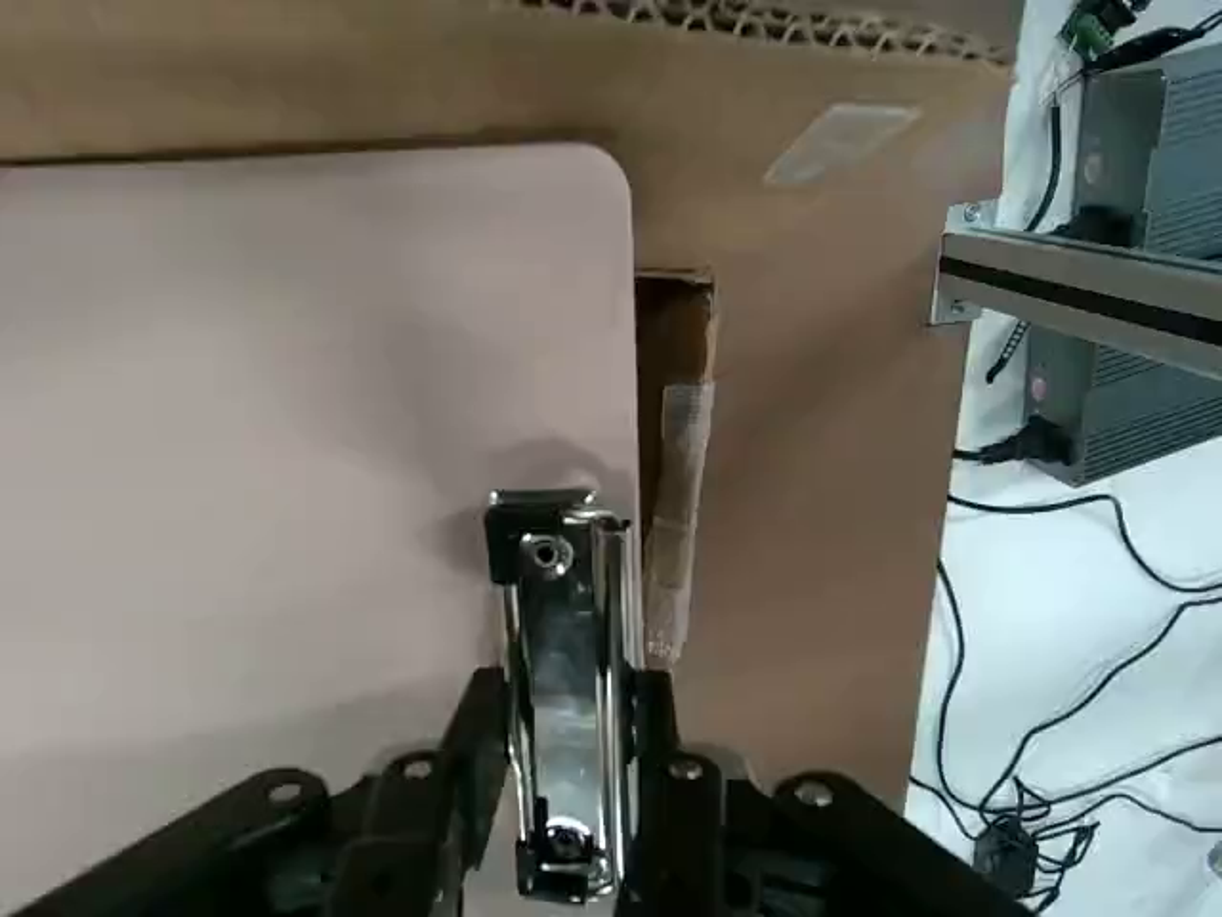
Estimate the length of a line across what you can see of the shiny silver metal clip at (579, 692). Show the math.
Actual size ~ 2.2 cm
Edges: (511, 699), (625, 689)
Size in pixels = sqrt((625 - 511)**2 + (699 - 689)**2) = 114 px
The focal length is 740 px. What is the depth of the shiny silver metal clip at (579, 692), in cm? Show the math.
Depth = focal length * actual size / size in pixels = 740 * 2.2 / 114 = 14.3 cm
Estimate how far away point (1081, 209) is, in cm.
48.3
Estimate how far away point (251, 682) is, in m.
0.15
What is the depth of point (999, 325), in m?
0.51
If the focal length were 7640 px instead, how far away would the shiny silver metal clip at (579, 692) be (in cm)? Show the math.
Depth = focal length * actual size / size in pixels = 7640 * 2.2 / 114 = 147.4 cm
